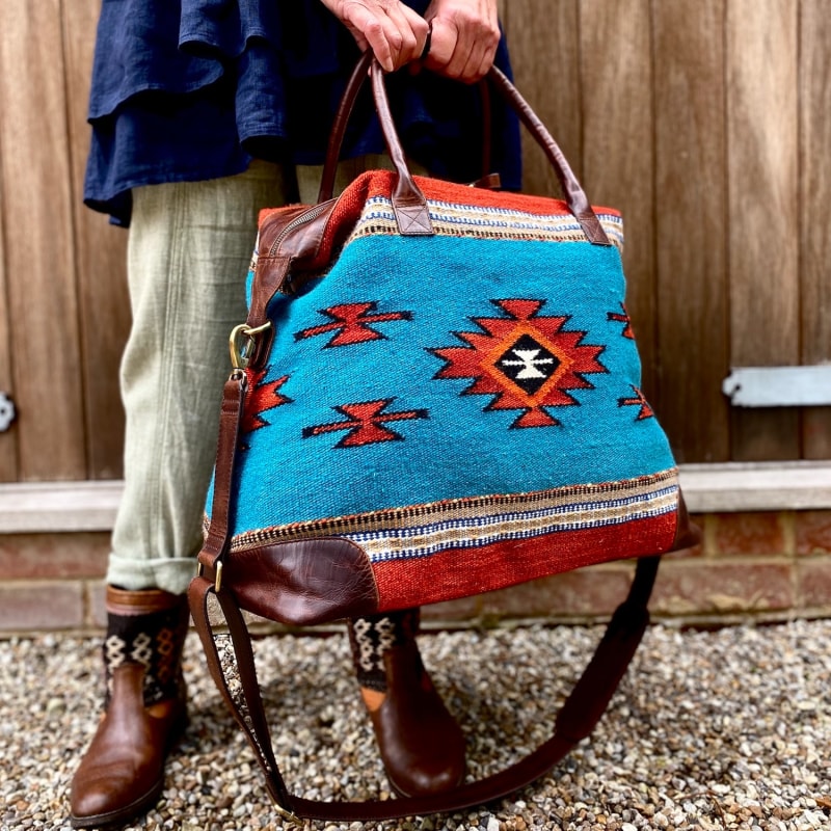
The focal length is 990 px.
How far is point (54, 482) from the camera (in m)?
1.66
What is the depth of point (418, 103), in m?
1.16
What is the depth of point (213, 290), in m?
1.20
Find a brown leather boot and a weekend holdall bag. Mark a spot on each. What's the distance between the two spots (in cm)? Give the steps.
Brown leather boot: pixel (405, 706), depth: about 122.6 cm
Weekend holdall bag: pixel (433, 429), depth: about 97.3 cm
Difference in the image plane: about 34.7 cm
Depth difference = 122.6 - 97.3 = 25.3 cm
Straight-line distance = sqrt(difference in the image plane^2 + depth difference^2) = sqrt(34.7^2 + 25.3^2) = 42.9 cm
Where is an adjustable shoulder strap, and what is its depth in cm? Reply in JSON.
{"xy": [467, 794], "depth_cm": 110.5}
